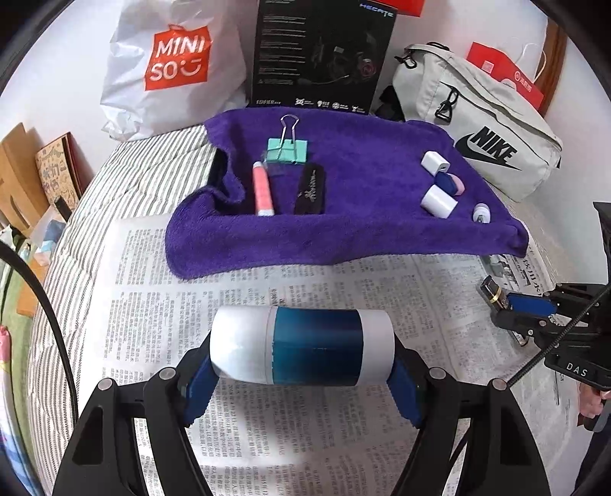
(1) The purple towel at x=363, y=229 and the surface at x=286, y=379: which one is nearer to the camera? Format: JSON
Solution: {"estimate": "surface at x=286, y=379"}
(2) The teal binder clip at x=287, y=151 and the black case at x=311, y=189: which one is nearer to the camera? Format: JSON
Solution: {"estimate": "black case"}
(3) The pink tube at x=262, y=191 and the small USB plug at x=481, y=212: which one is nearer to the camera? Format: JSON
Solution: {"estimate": "pink tube"}
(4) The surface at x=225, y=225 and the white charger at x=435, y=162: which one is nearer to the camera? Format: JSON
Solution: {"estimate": "surface at x=225, y=225"}
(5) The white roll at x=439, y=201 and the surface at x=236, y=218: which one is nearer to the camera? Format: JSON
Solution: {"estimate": "surface at x=236, y=218"}
